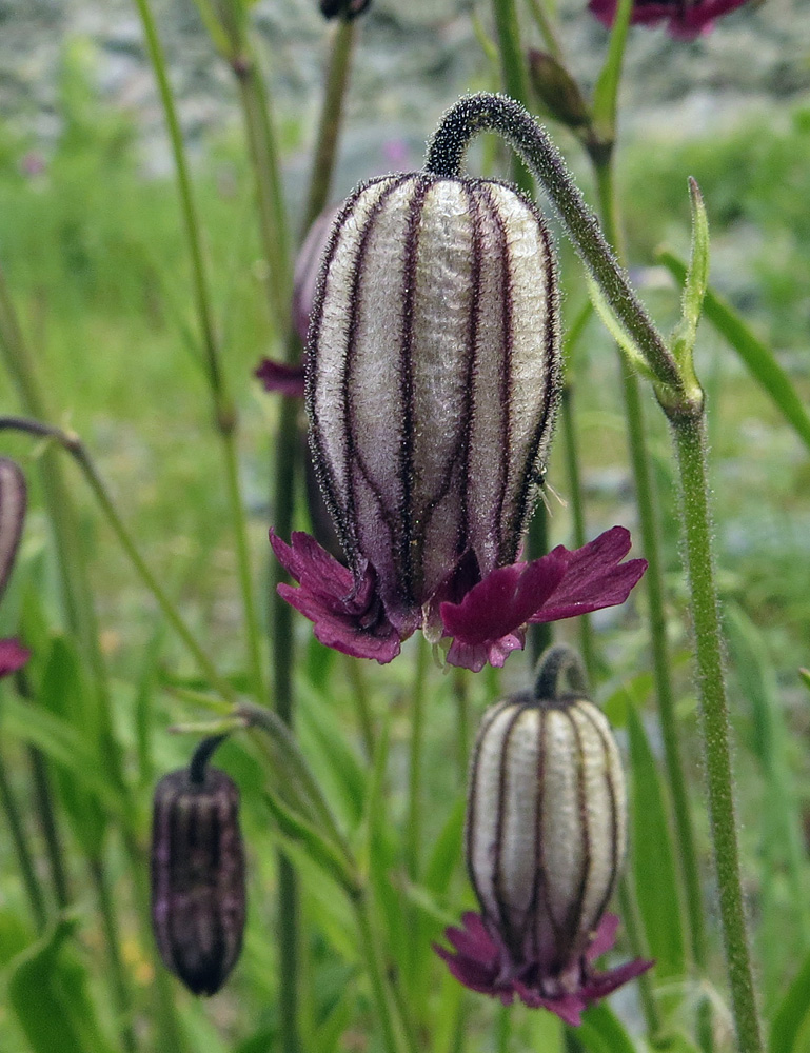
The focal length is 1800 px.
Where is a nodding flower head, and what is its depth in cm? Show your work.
Pixel: (439, 424)
Edges: (427, 172), (452, 660)
Size in pixels = sqrt((452 - 427)**2 + (660 - 172)**2) = 489 px
True size ~ 2.2 cm
Depth = focal length * true size / size in pixels = 1800 * 2.2 / 489 = 8.1 cm
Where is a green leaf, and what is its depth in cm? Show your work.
Pixel: (654, 857)
Edges: (631, 706), (669, 977)
Size in pixels = sqrt((669 - 631)**2 + (977 - 706)**2) = 274 px
True size ~ 1.7 cm
Depth = focal length * true size / size in pixels = 1800 * 1.7 / 274 = 11.2 cm
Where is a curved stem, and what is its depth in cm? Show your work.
Pixel: (567, 210)
Edges: (466, 99), (693, 409)
Size in pixels = sqrt((693 - 466)**2 + (409 - 99)**2) = 384 px
True size ~ 1.7 cm
Depth = focal length * true size / size in pixels = 1800 * 1.7 / 384 = 8.0 cm
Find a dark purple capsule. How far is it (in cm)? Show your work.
Pixel: (198, 878)
Edges: (185, 769), (200, 992)
Size in pixels = sqrt((200 - 185)**2 + (992 - 769)**2) = 224 px
True size ~ 1.4 cm
Depth = focal length * true size / size in pixels = 1800 * 1.4 / 224 = 11.2 cm
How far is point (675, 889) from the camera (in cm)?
11.0
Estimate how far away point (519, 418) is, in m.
0.080
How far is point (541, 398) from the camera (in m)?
0.081
